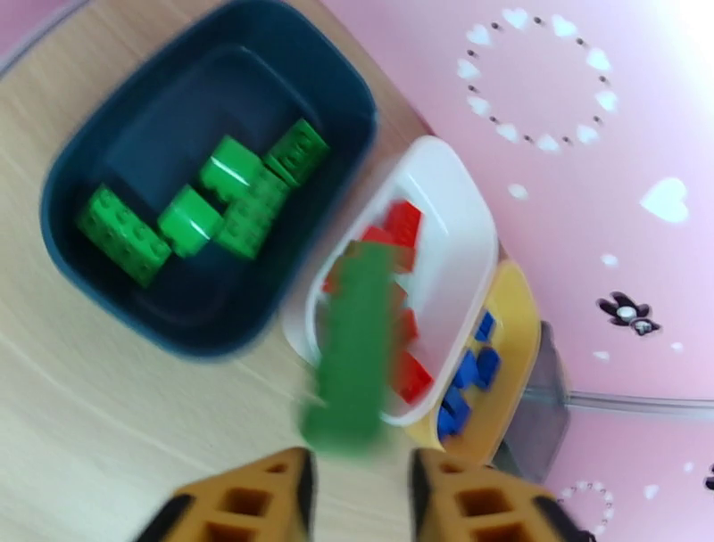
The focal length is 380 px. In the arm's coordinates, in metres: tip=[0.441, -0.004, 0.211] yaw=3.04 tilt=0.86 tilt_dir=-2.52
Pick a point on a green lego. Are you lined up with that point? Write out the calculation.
Green lego: pixel (110, 225)
Spot straight below the gripper: (175, 355)
Gap right in the image ≈ -0.054 m
Gap up in the image ≈ 0.085 m
Image right, in the arm's axes = (cos(yaw), sin(yaw)) = (cos(3.04), sin(3.04)) = (-0.995, 0.101)
Image up, in the arm's axes = (-sin(yaw), cos(yaw)) = (-0.101, -0.995)
Move = gap right · image right + gap up · image up = -0.054 · (-0.995, 0.101) + 0.085 · (-0.101, -0.995) = (0.045, -0.090) m
New position = tip + move = (0.441, -0.004) + (0.045, -0.090) = (0.486, -0.094) m
Length of the move = √(0.045² + (-0.090)²) = 0.101 m
Lined up (within 0.02 m)? 0.101 ≥ 0.02, so no
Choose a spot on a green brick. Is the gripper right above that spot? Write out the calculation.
Green brick: pixel (189, 223)
Spot straight below the gripper: (175, 355)
Gap right in the image ≈ 0.000 m
Gap up in the image ≈ 0.088 m
Image right, in the arm's axes = (cos(yaw), sin(yaw)) = (cos(3.04), sin(3.04)) = (-0.995, 0.101)
Image up, in the arm's axes = (-sin(yaw), cos(yaw)) = (-0.101, -0.995)
Move = gap right · image right + gap up · image up = 0.000 · (-0.995, 0.101) + 0.088 · (-0.101, -0.995) = (-0.009, -0.088) m
New position = tip + move = (0.441, -0.004) + (-0.009, -0.088) = (0.432, -0.092) m
Length of the move = √((-0.009)² + (-0.088)²) = 0.088 m
Lined up (within 0.02 m)? 0.088 ≥ 0.02, so no
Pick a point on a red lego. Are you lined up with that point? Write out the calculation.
Red lego: pixel (412, 382)
Spot straight below the gripper: (175, 355)
Gap right in the image ≈ 0.184 m
Gap up in the image ≈ -0.030 m
Image right, in the arm's axes = (cos(yaw), sin(yaw)) = (cos(3.04), sin(3.04)) = (-0.995, 0.101)
Image up, in the arm's axes = (-sin(yaw), cos(yaw)) = (-0.101, -0.995)
Move = gap right · image right + gap up · image up = 0.184 · (-0.995, 0.101) + (-0.030) · (-0.101, -0.995) = (-0.180, 0.048) m
New position = tip + move = (0.441, -0.004) + (-0.180, 0.048) = (0.261, 0.044) m
Length of the move = √((-0.180)² + 0.048²) = 0.186 m
Lined up (within 0.02 m)? 0.186 ≥ 0.02, so no
